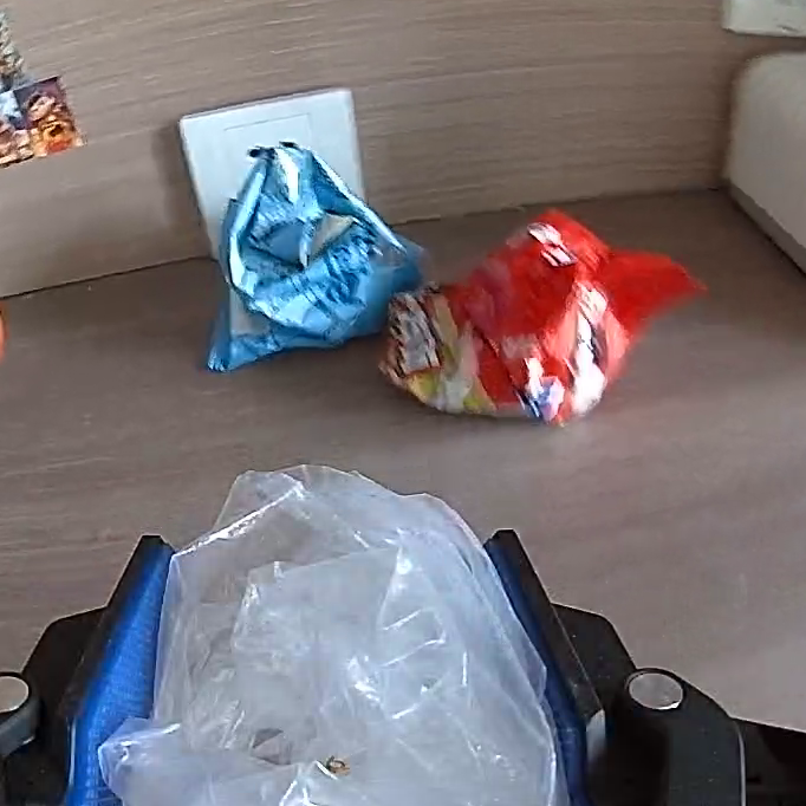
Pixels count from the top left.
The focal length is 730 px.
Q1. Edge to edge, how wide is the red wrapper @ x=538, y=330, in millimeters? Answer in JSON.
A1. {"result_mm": 68}

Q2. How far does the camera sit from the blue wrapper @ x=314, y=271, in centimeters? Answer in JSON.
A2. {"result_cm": 27.8}

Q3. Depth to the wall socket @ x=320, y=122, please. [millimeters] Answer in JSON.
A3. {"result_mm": 344}

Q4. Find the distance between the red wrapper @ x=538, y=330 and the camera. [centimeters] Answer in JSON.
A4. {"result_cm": 24.1}

